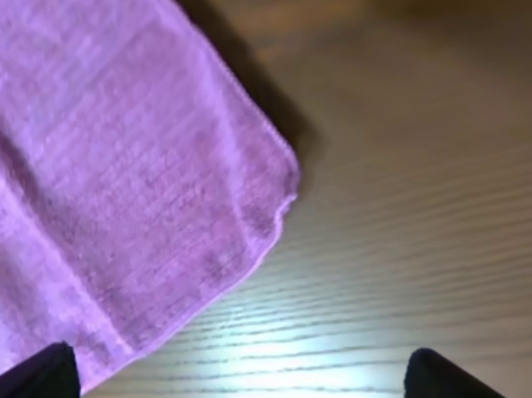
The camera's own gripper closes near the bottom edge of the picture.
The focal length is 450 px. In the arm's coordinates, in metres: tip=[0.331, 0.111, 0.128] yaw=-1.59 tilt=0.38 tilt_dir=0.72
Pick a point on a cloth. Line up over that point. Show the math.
Cloth: pixel (49, 170)
Going straight down, the gripper lands at: (311, 246)
Error right in the image ≈ -0.150 m
Error up in the image ≈ 0.035 m
Image right, in the arm's axes = (cos(yaw), sin(yaw)) = (cos(-1.59), sin(-1.59)) = (-0.019, -1.000)
Image up, in the arm's axes = (-sin(yaw), cos(yaw)) = (1.000, -0.019)
Move = error right · image right + error up · image up = -0.150 · (-0.019, -1.000) + 0.035 · (1.000, -0.019) = (0.038, 0.149) m
New position = tip + move = (0.331, 0.111) + (0.038, 0.149) = (0.369, 0.260) m
Distance to move = √(0.038² + 0.149²) = 0.154 m
Lined up before moving (within 0.02 m)? 0.154 ≥ 0.02, so no
